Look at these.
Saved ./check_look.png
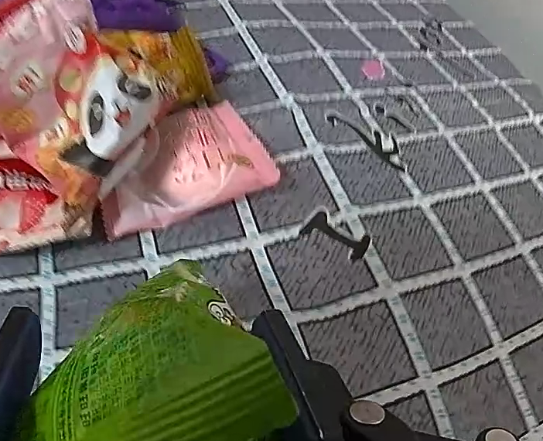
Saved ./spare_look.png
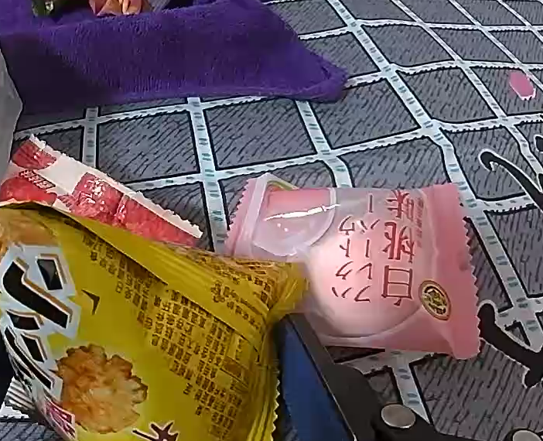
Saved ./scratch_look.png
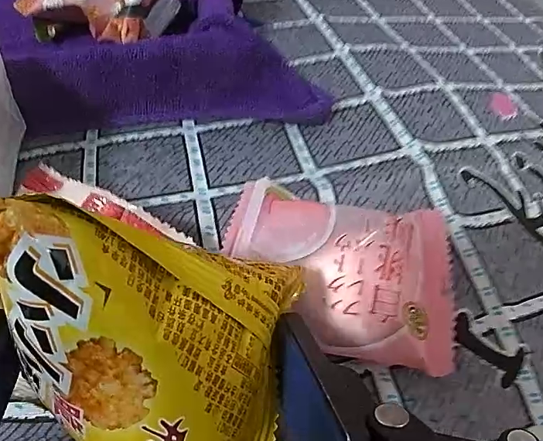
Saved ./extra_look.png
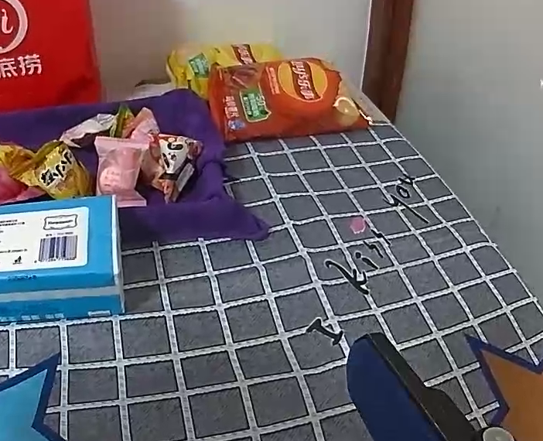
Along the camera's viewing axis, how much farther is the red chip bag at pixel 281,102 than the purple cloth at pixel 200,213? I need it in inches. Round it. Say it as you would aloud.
Five inches

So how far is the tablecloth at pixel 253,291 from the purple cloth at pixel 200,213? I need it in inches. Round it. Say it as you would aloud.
Three inches

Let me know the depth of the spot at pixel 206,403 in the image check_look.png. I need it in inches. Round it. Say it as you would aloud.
Three inches

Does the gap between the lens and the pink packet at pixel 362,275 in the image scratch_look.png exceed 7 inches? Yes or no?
No

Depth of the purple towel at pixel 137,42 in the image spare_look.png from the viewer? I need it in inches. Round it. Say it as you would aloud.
Seven inches

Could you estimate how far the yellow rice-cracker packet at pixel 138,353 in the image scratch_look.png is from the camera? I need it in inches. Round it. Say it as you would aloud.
Four inches

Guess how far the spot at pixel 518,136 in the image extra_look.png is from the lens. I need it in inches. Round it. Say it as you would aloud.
Twenty-two inches

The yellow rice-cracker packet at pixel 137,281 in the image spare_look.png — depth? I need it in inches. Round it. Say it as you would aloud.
Three inches

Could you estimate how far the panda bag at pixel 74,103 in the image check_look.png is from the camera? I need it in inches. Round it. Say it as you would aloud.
Six inches

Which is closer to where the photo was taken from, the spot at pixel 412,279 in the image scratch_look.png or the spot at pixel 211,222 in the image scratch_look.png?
The spot at pixel 412,279 in the image scratch_look.png

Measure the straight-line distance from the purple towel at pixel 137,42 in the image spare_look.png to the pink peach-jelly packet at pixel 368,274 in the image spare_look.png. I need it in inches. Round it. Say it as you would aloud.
Five inches

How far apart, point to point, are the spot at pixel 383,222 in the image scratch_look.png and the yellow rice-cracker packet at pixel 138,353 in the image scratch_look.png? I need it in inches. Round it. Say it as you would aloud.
Three inches

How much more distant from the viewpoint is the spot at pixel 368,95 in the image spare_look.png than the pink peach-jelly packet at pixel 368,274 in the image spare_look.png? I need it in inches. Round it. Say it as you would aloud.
Three inches

